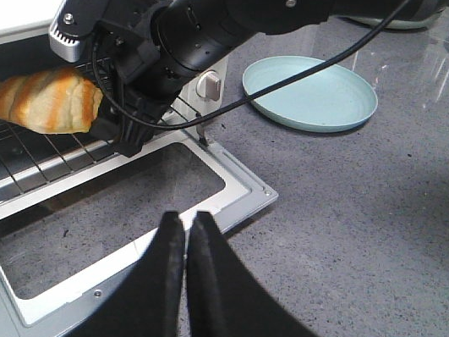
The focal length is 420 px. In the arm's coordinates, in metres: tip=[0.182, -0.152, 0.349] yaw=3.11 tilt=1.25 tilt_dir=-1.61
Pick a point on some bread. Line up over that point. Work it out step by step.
Bread: pixel (49, 102)
Spot straight below the gripper: below the picture
Error right in the picture ≈ -0.120 m
Error up in the picture ≈ 0.247 m
Picture right, in the arm's axes = (cos(yaw), sin(yaw)) = (cos(3.11), sin(3.11)) = (-1.000, 0.032)
Picture up, in the arm's axes = (-sin(yaw), cos(yaw)) = (-0.032, -1.000)
Move = error right * picture right + error up * picture up = -0.120 * (-1.000, 0.032) + 0.247 * (-0.032, -1.000) = (0.112, -0.251) m
New position = tip + move = (0.182, -0.152) + (0.112, -0.251) = (0.294, -0.403) m
Length of the move = sqrt(0.112^2 + (-0.251)^2) = 0.275 m
Lined up before moving (within 0.02 m)? 0.275 >= 0.02, so no
